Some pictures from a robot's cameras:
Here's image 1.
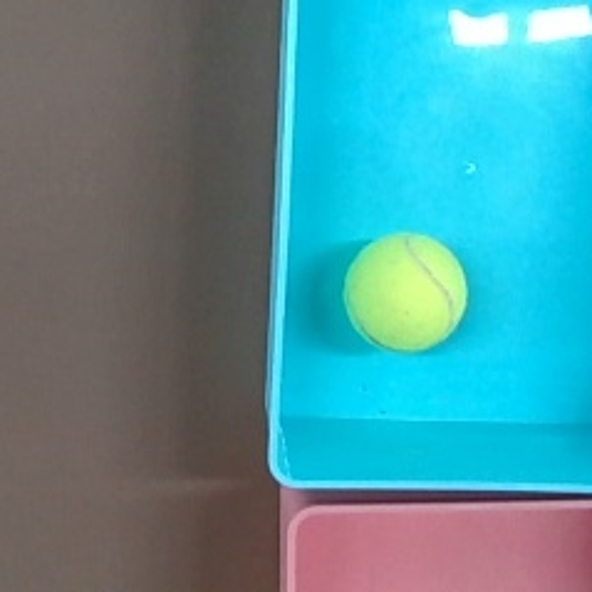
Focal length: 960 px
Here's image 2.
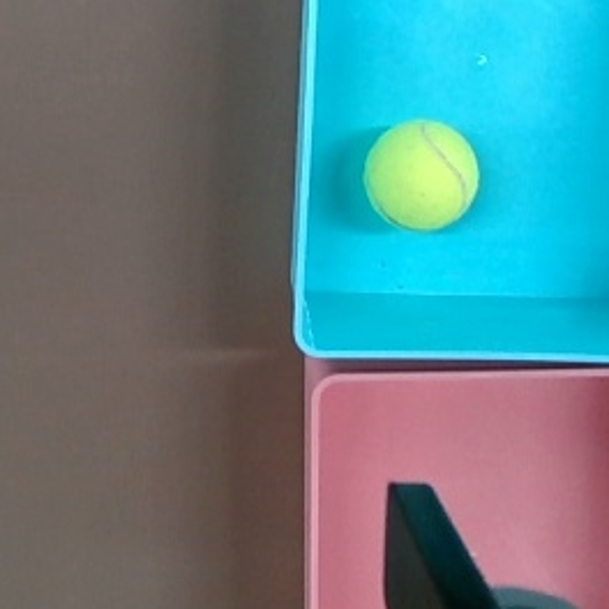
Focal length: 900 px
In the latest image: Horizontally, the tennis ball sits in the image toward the right.
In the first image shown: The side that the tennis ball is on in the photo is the right.
